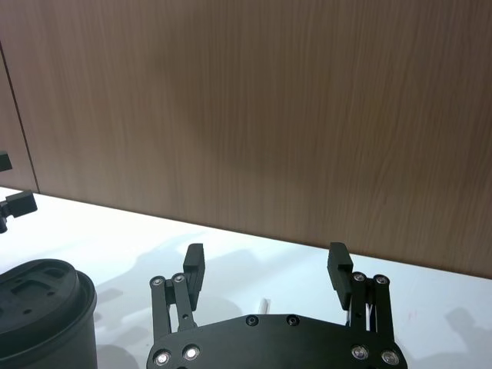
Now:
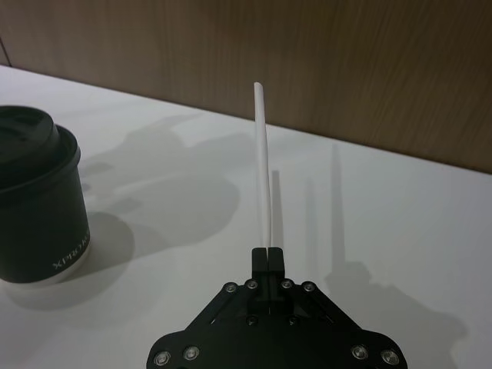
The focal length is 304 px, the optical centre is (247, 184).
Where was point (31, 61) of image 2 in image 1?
[57, 189]
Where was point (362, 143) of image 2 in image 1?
[357, 252]
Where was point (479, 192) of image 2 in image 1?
[478, 300]
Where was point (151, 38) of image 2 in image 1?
[161, 168]
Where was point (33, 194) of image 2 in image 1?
[54, 348]
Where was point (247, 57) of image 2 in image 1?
[245, 182]
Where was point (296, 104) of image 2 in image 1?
[291, 219]
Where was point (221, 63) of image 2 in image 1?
[223, 187]
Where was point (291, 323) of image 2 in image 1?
on the gripper
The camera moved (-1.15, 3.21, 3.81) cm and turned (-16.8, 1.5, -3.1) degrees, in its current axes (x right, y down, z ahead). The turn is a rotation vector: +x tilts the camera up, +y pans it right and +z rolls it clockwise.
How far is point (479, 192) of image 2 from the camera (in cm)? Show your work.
Match in image 1: (478, 300)
Lens distortion: small
With the camera's turn undone = (478, 300) rotated by (16.8, -1.5, 3.1) degrees = (447, 215)
Shift in x = 447 - 479 = -32 px
Pixels from centre = 447 - 247 = 200 px
Depth = (focal length * move right - pixels from centre * move ahead) / shift = (304 * (-1.15) - 200 * 3.81) / (-32) = (-349.6 - 762) / (-32) = -1111.6 / (-32) = 34.7 cm
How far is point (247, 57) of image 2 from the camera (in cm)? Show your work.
Match in image 1: (245, 182)
Lens distortion: small
With the camera's turn undone = (245, 182) rotated by (16.8, -1.5, 3.1) degrees = (239, 90)
Shift in y = 90 - 57 = 33 px
Pixels from centre = 90 - 184 = -94 px
Depth = (focal length * move down - pixels from centre * move ahead) / shift = (304 * 3.21 - (-94) * 3.81) / 33 = (975.84 - (-358.14)) / 33 = 1333.98 / 33 = 40.4 cm
